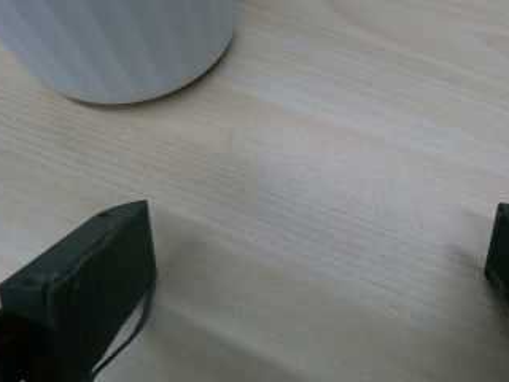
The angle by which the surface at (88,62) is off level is 88°.
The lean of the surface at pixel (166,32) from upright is 4°.
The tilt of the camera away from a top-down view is 27°.
